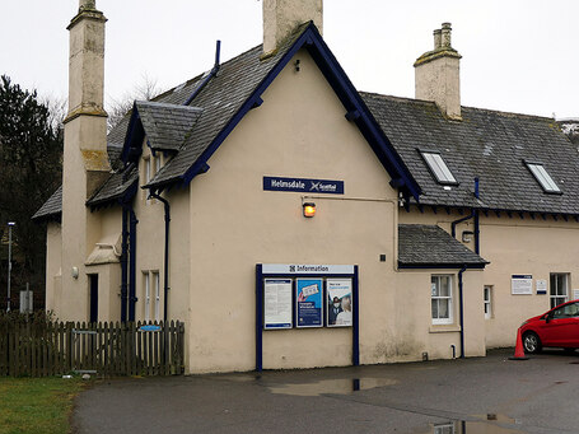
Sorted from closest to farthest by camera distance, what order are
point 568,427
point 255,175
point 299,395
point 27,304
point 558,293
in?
point 568,427 < point 299,395 < point 255,175 < point 558,293 < point 27,304

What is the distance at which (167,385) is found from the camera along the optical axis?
625 inches

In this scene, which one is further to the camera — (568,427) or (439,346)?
(439,346)

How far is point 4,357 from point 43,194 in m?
33.5

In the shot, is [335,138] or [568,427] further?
[335,138]

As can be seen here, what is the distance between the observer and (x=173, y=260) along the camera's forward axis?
18700 millimetres

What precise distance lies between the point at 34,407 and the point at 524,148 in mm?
21476

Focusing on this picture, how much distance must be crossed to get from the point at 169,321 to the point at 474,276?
29.2 ft

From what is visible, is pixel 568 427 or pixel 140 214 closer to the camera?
pixel 568 427

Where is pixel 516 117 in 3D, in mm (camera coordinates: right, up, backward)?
(8929, 3916, -30629)

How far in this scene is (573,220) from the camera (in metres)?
26.9

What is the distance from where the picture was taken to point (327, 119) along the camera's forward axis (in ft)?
65.6

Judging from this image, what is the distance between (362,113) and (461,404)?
29.8 ft

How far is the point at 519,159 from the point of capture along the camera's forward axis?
2819 centimetres

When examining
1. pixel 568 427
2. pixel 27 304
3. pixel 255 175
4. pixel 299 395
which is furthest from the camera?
pixel 27 304

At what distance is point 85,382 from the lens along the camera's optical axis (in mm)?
16285

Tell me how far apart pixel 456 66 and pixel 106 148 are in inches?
508

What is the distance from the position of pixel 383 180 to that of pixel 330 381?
6352mm

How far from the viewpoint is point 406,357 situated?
20481mm

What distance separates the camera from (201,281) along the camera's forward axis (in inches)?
702

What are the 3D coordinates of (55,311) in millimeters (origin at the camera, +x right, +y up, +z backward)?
(-7858, -3165, -26774)

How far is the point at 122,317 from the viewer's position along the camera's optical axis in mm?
21716

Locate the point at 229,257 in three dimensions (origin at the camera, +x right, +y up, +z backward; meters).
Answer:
(-1.38, -0.94, -18.26)
